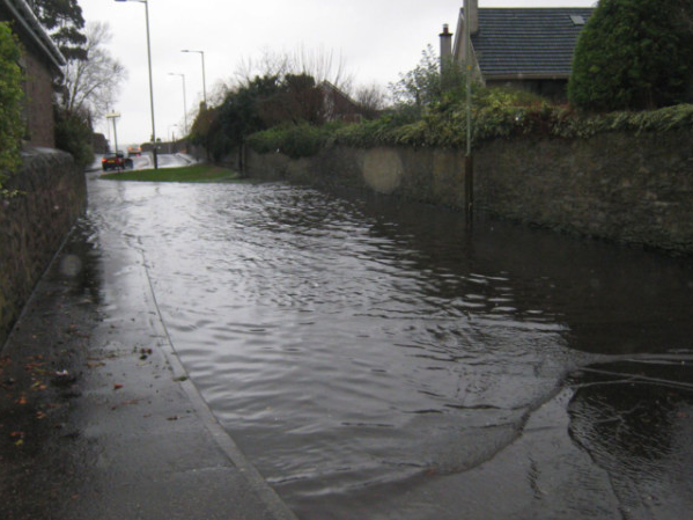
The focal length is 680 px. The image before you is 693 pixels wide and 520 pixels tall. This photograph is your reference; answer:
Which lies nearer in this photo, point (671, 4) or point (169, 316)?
point (169, 316)

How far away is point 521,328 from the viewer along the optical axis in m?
7.25

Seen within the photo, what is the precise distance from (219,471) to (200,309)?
15.0ft

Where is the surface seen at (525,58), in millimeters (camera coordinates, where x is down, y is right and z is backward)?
(-8123, 7237, -27443)

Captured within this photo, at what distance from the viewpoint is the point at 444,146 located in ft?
64.4

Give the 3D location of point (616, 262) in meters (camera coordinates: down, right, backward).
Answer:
(0.04, 4.29, -10.79)

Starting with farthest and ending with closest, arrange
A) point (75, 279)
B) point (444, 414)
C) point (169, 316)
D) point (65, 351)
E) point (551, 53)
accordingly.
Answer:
point (551, 53) > point (75, 279) > point (169, 316) > point (65, 351) > point (444, 414)

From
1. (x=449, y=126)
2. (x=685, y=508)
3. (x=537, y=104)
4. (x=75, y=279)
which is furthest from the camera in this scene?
(x=449, y=126)

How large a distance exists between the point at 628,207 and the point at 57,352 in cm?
985

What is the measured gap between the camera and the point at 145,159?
74535mm

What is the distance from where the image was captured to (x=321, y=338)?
7080mm

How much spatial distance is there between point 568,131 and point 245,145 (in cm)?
3403

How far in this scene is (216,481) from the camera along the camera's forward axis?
12.7 feet

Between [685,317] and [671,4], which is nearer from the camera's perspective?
[685,317]

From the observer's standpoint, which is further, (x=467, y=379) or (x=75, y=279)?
(x=75, y=279)

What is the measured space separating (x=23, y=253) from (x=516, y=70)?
22445 mm

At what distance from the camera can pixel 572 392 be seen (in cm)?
547

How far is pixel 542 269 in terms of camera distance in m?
10.4

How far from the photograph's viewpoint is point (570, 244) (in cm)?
1263

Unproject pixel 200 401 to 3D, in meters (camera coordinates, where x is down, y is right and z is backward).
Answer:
(1.06, -1.10, -5.19)

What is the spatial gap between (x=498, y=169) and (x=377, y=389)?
472 inches

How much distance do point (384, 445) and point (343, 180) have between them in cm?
2547

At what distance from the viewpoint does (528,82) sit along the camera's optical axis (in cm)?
2691
